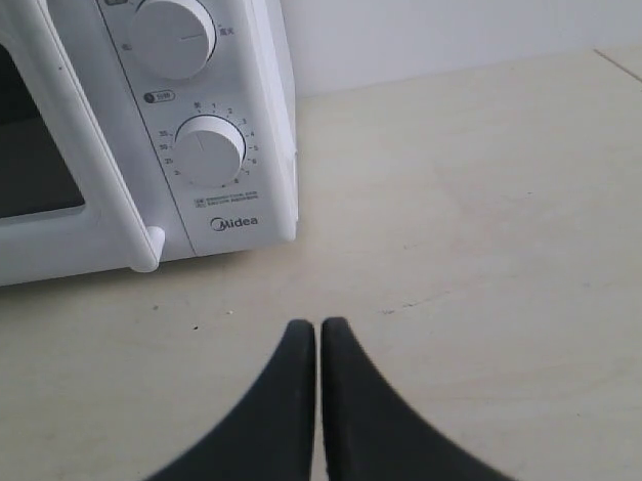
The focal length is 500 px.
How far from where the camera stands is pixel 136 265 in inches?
14.40

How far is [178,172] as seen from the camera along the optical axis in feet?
1.139

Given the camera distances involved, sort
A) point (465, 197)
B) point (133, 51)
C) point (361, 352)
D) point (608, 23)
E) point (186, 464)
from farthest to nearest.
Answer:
point (608, 23), point (465, 197), point (133, 51), point (361, 352), point (186, 464)

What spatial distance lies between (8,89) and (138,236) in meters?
0.120

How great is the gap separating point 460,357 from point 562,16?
502 millimetres

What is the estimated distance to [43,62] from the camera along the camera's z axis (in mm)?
263

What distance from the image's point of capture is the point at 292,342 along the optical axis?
0.333 feet

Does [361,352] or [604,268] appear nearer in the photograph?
[361,352]

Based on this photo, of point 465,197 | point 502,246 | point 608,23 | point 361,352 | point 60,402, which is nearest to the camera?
point 361,352

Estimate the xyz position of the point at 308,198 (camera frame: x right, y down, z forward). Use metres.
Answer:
(-0.012, -0.040, 0.477)

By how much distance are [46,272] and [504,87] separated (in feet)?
1.699

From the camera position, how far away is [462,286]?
0.360m

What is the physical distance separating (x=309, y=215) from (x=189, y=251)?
114 millimetres

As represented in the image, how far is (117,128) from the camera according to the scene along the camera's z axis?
1.063 feet

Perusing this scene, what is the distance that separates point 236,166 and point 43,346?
7.94 inches

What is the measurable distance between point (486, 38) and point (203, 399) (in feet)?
1.782

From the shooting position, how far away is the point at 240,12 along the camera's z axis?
284 mm

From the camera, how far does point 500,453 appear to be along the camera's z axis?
0.267 m

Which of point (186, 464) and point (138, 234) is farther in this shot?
point (138, 234)

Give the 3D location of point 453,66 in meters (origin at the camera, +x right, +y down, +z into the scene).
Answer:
(0.170, -0.225, 0.646)

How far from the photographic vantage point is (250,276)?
40.2cm

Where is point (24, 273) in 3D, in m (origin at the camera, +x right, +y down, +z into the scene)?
(-0.231, 0.026, 0.396)

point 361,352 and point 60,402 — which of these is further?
point 60,402
